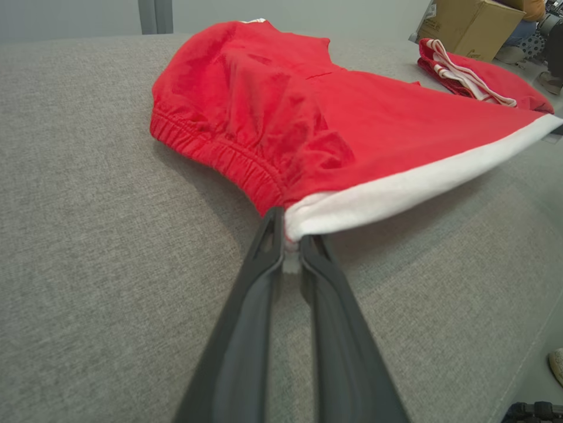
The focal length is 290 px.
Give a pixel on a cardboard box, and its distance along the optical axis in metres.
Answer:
(471, 27), 0.976 metres

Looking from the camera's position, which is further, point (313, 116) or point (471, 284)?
point (471, 284)

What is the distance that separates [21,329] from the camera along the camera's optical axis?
0.113 metres

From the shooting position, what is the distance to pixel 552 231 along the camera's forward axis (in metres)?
0.255

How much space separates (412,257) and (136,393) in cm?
16.7

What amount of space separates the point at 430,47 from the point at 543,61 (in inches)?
90.68

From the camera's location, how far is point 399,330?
15.9 cm

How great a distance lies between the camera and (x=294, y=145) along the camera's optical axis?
0.509ft

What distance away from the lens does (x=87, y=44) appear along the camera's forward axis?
0.261 metres

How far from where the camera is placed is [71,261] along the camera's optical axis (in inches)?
5.22

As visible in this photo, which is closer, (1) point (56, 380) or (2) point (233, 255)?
(1) point (56, 380)

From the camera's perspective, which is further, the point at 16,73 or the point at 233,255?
the point at 16,73

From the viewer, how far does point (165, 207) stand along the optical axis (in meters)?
0.161

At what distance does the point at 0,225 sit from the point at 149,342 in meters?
0.095

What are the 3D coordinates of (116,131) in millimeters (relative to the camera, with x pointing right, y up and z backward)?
(-110, 53, -187)

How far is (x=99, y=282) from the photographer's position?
13.1 cm

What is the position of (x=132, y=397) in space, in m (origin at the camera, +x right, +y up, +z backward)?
(-0.059, -0.073, -0.111)

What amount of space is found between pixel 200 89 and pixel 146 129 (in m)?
0.047
